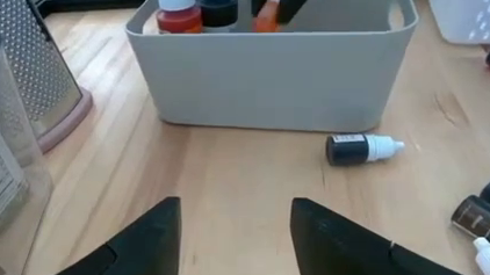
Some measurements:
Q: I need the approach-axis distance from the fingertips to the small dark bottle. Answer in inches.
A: 5.1
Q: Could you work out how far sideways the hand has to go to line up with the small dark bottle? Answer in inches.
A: right 3.5
